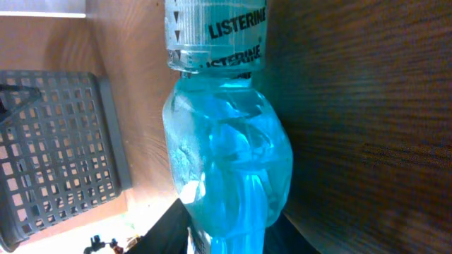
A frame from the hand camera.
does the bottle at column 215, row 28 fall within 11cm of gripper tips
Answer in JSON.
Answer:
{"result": true}
